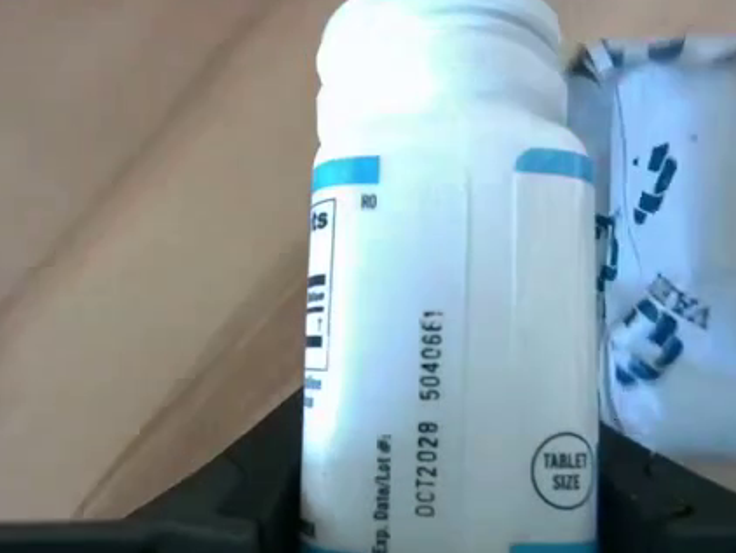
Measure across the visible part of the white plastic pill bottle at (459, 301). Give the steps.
True span ≈ 3.7 cm
Edge pixels: (307, 301), (595, 301)
Span in pixels = 595 − 307 = 288 px
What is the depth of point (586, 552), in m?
0.067
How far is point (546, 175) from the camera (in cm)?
6.9
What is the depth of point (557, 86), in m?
0.080
